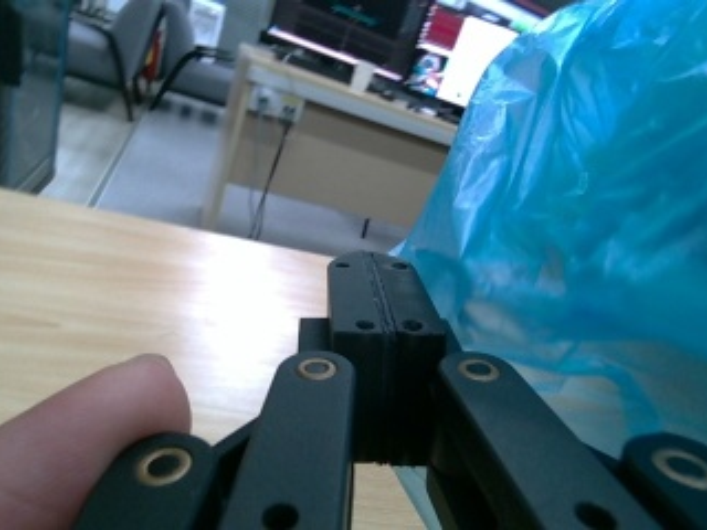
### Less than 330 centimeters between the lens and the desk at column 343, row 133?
yes

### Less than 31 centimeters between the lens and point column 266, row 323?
no

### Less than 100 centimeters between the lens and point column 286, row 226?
no

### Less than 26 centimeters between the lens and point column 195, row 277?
no

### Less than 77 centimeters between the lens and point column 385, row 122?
no

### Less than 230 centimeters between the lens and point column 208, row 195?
yes

